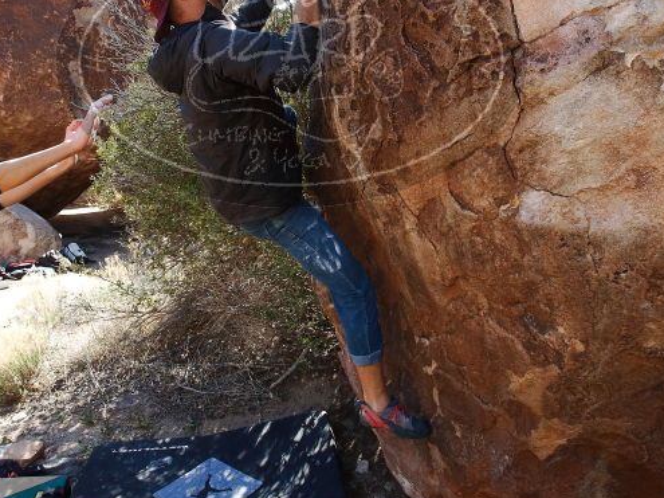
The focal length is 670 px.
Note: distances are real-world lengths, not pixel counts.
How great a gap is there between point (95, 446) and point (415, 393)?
1.94m

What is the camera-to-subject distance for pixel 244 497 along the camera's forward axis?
2.93 meters

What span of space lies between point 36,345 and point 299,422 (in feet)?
7.39

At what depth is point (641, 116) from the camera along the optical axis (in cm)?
165

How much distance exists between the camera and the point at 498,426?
2.29 metres

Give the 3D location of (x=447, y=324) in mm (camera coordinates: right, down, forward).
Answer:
(382, 248, 2293)

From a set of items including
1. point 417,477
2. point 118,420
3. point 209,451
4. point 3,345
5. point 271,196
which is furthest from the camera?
point 3,345

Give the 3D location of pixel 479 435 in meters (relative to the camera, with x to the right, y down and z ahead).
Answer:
(0.50, 0.63, 2.36)

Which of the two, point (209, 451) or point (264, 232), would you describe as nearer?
point (264, 232)

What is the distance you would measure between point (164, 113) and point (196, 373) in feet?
5.33

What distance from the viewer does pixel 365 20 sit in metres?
2.12

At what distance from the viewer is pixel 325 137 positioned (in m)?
2.55

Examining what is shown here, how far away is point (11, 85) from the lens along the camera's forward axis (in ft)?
27.8

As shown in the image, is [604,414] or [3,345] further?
[3,345]

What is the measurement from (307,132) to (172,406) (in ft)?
6.77

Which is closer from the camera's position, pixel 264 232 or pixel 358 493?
pixel 264 232

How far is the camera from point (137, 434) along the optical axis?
3762 millimetres

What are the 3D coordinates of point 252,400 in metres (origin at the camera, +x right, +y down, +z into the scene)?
(-0.46, 0.87, 3.92)

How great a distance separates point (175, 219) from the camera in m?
4.22

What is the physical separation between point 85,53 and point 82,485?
7.68 m

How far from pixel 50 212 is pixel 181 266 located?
633 centimetres

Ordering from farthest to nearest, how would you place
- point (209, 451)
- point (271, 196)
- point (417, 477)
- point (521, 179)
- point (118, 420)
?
point (118, 420)
point (209, 451)
point (417, 477)
point (271, 196)
point (521, 179)

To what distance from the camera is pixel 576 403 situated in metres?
2.03
